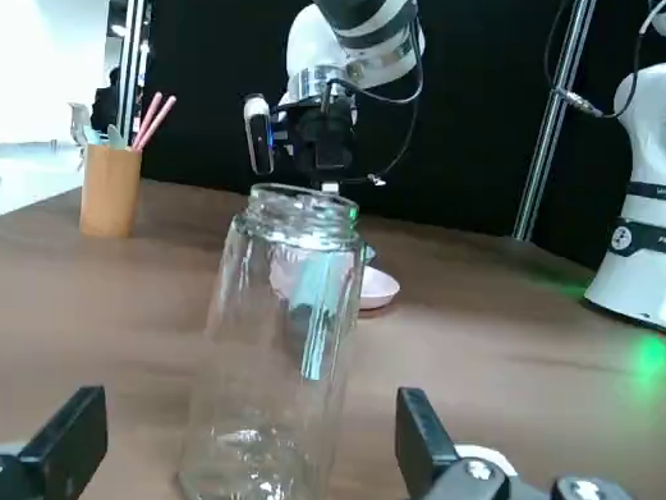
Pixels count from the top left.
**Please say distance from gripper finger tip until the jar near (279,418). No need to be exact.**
11cm

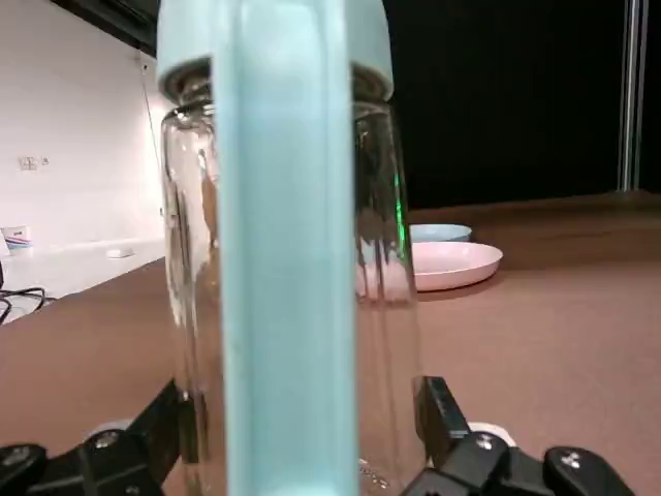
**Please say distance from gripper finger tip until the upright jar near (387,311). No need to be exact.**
5cm

